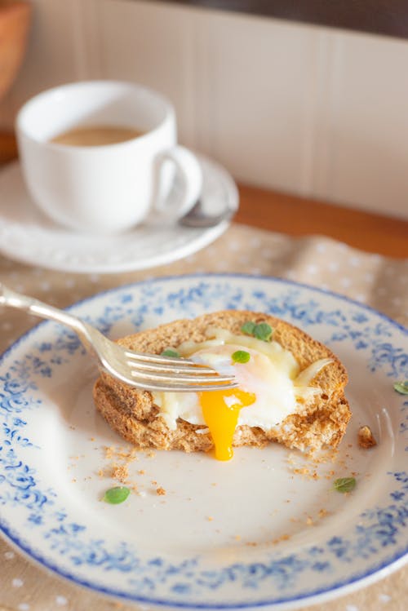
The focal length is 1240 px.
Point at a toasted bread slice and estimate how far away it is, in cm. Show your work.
Pixel: (197, 438)
Edge pixels: (94, 391), (343, 391)
Apparent size = 343 − 94 = 249 px
Actual size ≈ 12.1 cm
Depth = focal length × actual size ÷ apparent size = 1240 × 12.1 ÷ 249 = 60.3 cm
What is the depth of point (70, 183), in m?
0.716
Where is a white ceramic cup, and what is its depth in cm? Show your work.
Pixel: (106, 167)
Edge pixels: (16, 126), (199, 190)
Apparent size = √((199 − 16)² + (190 − 126)²) = 194 px
Actual size ≈ 11.4 cm
Depth = focal length × actual size ÷ apparent size = 1240 × 11.4 ÷ 194 = 72.9 cm
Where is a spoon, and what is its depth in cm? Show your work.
Pixel: (207, 214)
Edge pixels: (178, 222), (237, 207)
Apparent size = √((237 − 178)² + (222 − 207)²) = 61 px
Actual size ≈ 3.7 cm
Depth = focal length × actual size ÷ apparent size = 1240 × 3.7 ÷ 61 = 75.2 cm
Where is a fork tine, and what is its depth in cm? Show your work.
Pixel: (179, 387)
Edge pixels: (123, 380), (236, 387)
Apparent size = √((236 − 123)² + (387 − 380)²) = 113 px
Actual size ≈ 5.4 cm
Depth = focal length × actual size ÷ apparent size = 1240 × 5.4 ÷ 113 = 59.3 cm
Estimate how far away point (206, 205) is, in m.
0.754
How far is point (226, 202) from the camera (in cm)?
75.7
